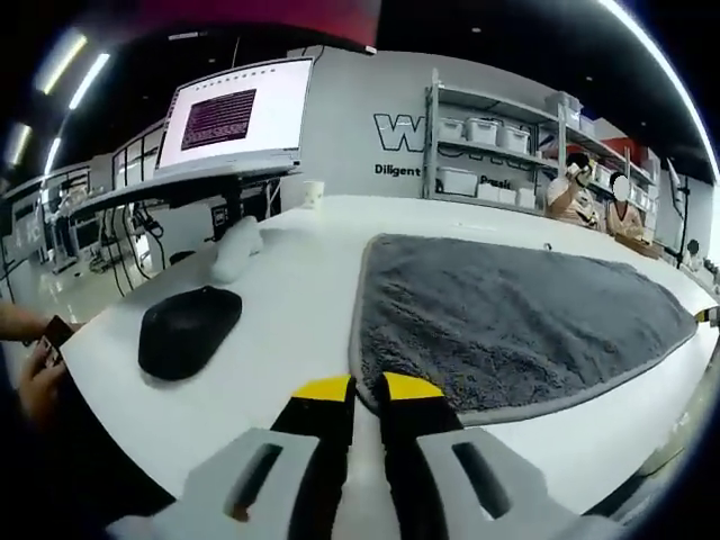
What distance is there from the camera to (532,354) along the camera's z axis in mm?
150

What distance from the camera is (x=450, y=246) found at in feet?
1.183

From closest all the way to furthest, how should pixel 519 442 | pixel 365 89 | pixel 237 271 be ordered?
pixel 519 442 → pixel 237 271 → pixel 365 89

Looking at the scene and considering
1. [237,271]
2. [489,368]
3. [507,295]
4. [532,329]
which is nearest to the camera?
[489,368]

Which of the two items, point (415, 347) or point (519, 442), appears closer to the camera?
point (519, 442)

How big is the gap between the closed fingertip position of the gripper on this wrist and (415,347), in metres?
0.058

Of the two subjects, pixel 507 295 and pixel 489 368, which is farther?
pixel 507 295

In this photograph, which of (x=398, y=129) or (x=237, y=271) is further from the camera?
(x=398, y=129)

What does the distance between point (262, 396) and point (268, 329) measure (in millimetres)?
69

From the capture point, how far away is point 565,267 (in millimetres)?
317

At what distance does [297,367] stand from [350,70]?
2.597 metres

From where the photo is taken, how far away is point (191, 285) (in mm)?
236

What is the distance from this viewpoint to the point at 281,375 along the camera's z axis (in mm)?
141

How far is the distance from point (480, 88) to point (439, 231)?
7.533ft

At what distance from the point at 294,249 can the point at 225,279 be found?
0.127m

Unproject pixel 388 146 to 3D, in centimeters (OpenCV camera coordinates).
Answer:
(22.3, -115.2, 200.4)

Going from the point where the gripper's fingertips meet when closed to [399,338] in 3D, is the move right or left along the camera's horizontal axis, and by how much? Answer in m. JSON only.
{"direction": "right", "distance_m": 0.029}

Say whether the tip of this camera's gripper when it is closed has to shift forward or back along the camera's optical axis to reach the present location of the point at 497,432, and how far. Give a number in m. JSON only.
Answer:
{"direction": "back", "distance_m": 0.027}

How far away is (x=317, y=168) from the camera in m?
2.186

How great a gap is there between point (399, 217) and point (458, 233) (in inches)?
6.17

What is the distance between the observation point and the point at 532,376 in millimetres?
130

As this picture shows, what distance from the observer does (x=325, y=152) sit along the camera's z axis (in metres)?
2.111

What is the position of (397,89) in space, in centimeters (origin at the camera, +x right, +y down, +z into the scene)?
(31.2, -171.8, 176.6)

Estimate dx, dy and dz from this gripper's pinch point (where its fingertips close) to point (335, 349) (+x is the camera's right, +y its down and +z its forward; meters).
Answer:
(-0.019, 0.008, 0.043)

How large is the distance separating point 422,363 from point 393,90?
7.928 feet

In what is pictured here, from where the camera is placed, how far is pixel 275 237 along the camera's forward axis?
39.5 cm

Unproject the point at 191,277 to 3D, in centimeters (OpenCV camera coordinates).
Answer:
(-22.9, 0.9, 25.4)
